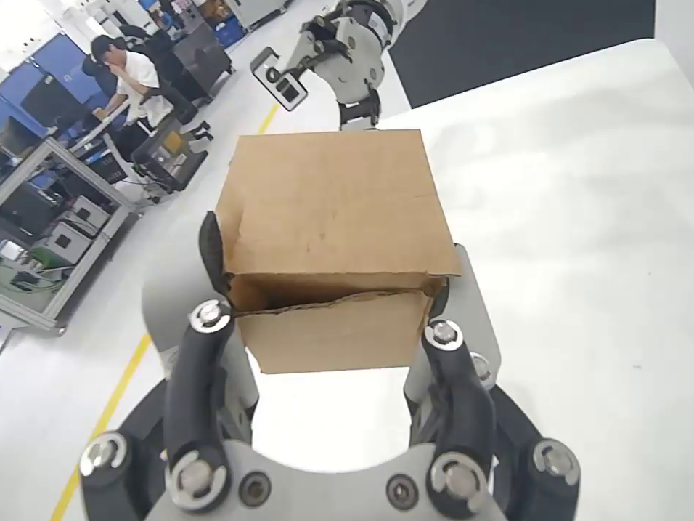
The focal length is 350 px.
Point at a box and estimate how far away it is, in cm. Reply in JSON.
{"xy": [341, 252], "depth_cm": 11.0}
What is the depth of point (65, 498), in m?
1.492
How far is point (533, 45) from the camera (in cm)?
101.5
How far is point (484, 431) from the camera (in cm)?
6.9
